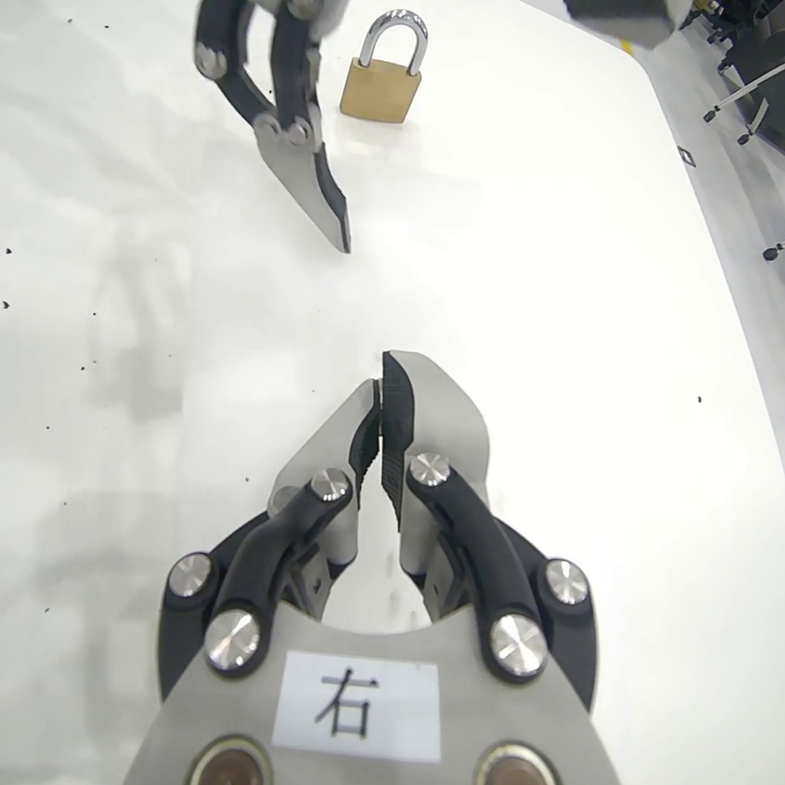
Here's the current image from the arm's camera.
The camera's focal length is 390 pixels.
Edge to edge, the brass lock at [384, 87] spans 0.041 metres.
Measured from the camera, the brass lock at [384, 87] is 0.240 metres away.
